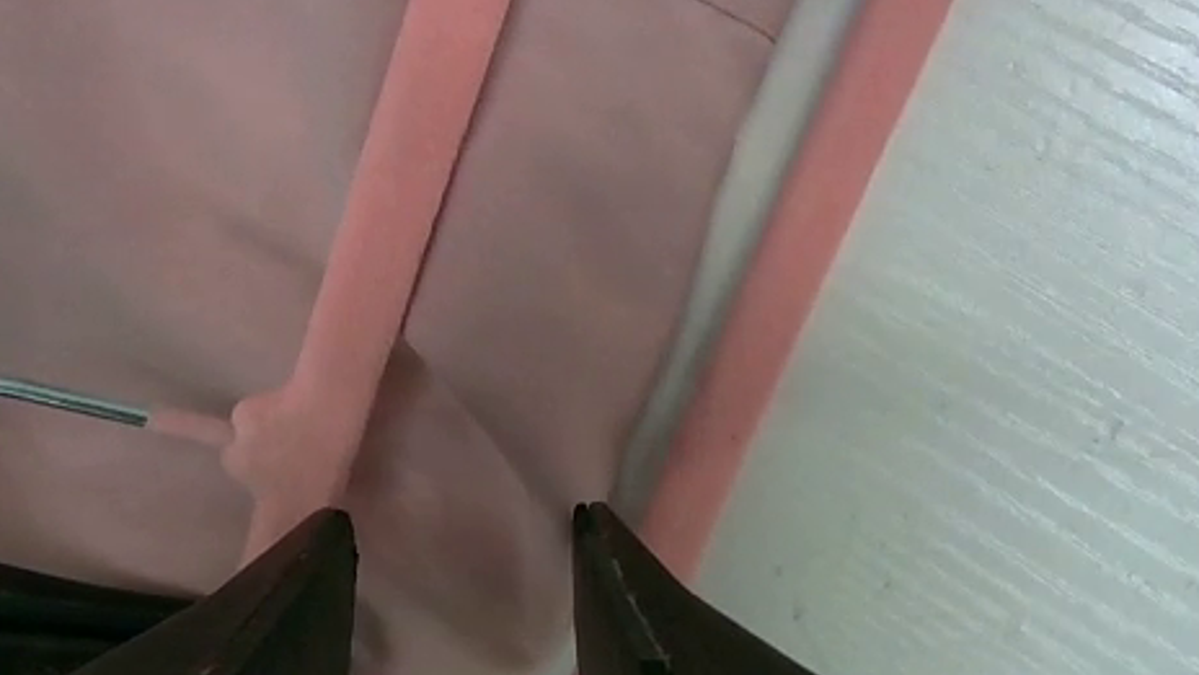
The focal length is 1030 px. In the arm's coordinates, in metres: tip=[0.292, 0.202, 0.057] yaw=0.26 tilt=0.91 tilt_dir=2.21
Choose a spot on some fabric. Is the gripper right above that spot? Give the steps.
Fabric: pixel (47, 50)
Where the gripper would land: (528, 504)
Offset right in the image ≈ -0.077 m
Offset up in the image ≈ 0.077 m
Image right, in the arm's axes = (cos(yaw), sin(yaw)) = (cos(0.26), sin(0.26)) = (0.966, 0.257)
Image up, in the arm's axes = (-sin(yaw), cos(yaw)) = (-0.257, 0.966)
Move = offset right × image right + offset up × image up = -0.077 × (0.966, 0.257) + 0.077 × (-0.257, 0.966) = (-0.094, 0.055) m
New position = tip + move = (0.292, 0.202) + (-0.094, 0.055) = (0.198, 0.257) m
Length of the move = √((-0.094)² + 0.055²) = 0.109 m
Lined up (within 0.02 m)? 0.109 ≥ 0.02, so no
